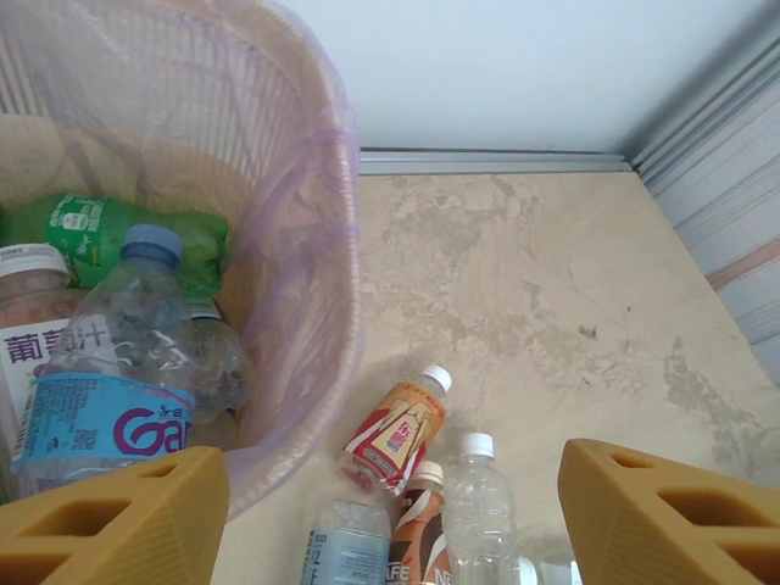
What distance is the blue-capped bottle at (110, 405) from the robot's fingertips? (in cm)
About 16.9 centimetres from the blue-capped bottle at (110, 405).

What distance is the green bottle at (85, 226) from the robot's fingertips? (in cm)
About 27.5 centimetres from the green bottle at (85, 226).

